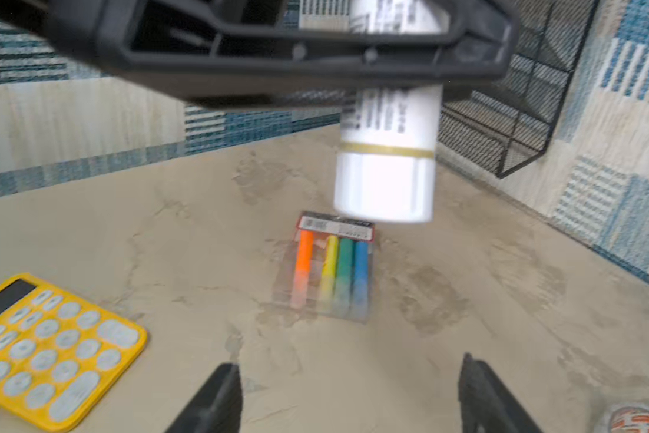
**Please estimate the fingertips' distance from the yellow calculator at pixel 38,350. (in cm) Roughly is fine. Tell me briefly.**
33 cm, roughly.

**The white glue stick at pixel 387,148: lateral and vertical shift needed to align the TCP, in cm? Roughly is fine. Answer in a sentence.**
Shift it 1 cm right and 5 cm up.

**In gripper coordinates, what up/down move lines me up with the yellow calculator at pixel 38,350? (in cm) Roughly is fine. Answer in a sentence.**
The up/down offset of the yellow calculator at pixel 38,350 from the tool axis, in the end effector's frame, is 17 cm down.

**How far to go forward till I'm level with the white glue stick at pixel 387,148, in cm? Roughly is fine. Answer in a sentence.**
The white glue stick at pixel 387,148 is 2 cm ahead.

